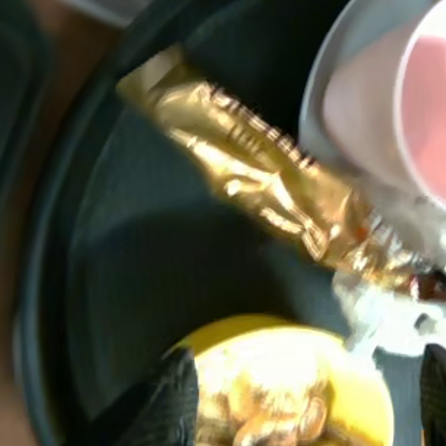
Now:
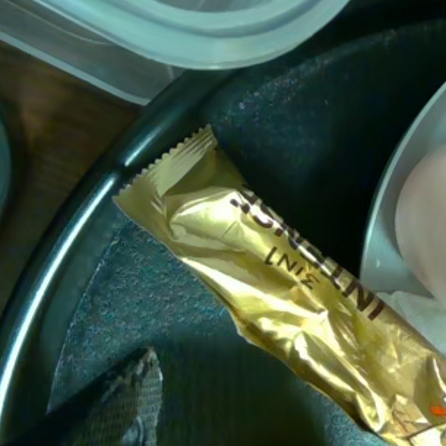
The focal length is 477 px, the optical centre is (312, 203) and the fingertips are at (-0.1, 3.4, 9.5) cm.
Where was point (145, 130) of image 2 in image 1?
[131, 42]
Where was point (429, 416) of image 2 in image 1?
[355, 236]
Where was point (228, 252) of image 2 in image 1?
[201, 130]
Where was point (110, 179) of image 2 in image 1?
[107, 80]
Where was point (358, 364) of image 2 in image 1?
[302, 210]
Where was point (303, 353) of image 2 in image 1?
[262, 207]
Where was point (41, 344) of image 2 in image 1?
[62, 218]
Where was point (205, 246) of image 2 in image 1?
[184, 126]
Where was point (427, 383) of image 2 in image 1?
[352, 213]
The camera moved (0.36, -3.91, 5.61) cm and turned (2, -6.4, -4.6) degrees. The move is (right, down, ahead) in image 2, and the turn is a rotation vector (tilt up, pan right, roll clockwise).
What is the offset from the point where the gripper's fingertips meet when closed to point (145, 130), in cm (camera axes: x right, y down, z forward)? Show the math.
Same point in image 1: (131, 42)
Lens distortion: small
With the camera's turn undone = (131, 42) rotated by (-2, 6.4, 4.6) degrees = (203, 54)
Parallax in y = 54 - 130 = -76 px
Pixels from centre = 54 - 203 = -149 px
Depth = (focal length * move down - pixels from centre * move ahead) / parallax = (477 * (-3.91) - (-149) * 5.61) / (-76) = (-1865.07 - (-835.89)) / (-76) = -1029.18 / (-76) = 13.5 cm
Right of the camera = (x - centre x) * depth / focal length = (145 - 312) * 13.5 / 477 = -4.7 cm
Down from the camera = (y - centre y) * depth / focal length = (130 - 203) * 13.5 / 477 = -2.1 cm
From the fingertips = (right, down, depth) - fingertips = (-4.7, -2.1, 13.5) - (-0.1, 3.4, 9.5) = (-4.6, -5.5, 4.0) cm
Between the fingers? no
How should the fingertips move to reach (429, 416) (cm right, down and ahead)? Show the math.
Same point in image 1: (355, 236)
Lens distortion: small
With the camera's turn undone = (355, 236) rotated by (-2, 6.4, 4.6) degrees = (406, 259)
Parallax in y = 259 - 416 = -157 px
Pixels from centre = 259 - 203 = 56 px
Depth = (focal length * move down - pixels from centre * move ahead) / parallax = (477 * (-3.91) - 56 * 5.61) / (-157) = (-1865.07 - 314.16) / (-157) = -2179.23 / (-157) = 13.9 cm
Right of the camera = (x - centre x) * depth / focal length = (429 - 312) * 13.9 / 477 = 3.4 cm
Down from the camera = (y - centre y) * depth / focal length = (416 - 203) * 13.9 / 477 = 6.2 cm
From the fingertips = (right, down, depth) - fingertips = (3.4, 6.2, 13.9) - (-0.1, 3.4, 9.5) = (3.5, 2.8, 4.4) cm
Between the fingers? no
